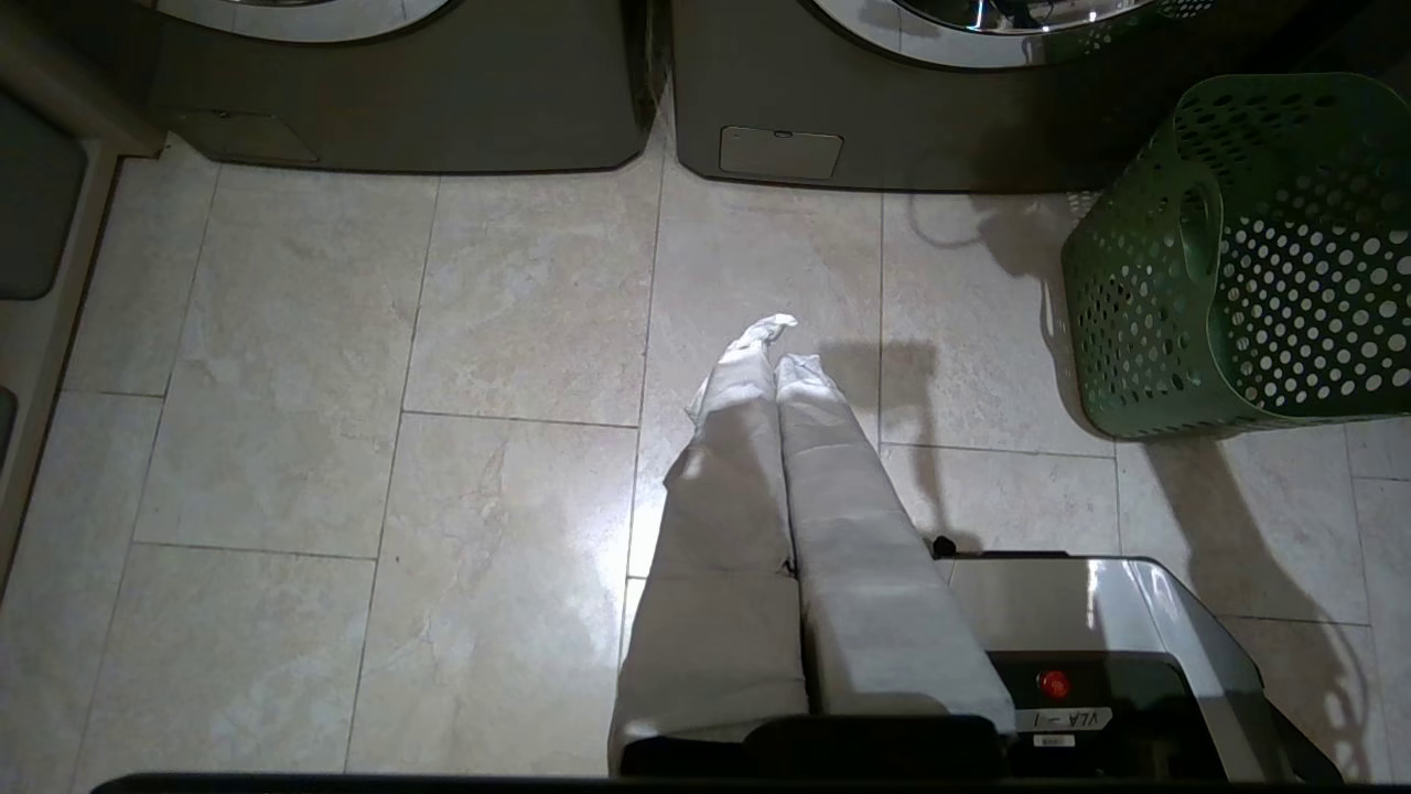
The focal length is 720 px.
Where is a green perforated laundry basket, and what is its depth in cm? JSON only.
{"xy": [1257, 277], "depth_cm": 98.3}
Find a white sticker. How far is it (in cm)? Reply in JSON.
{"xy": [1045, 740], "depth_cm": 70.0}
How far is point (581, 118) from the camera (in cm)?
97.1
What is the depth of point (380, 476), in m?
1.014
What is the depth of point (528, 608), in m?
0.974
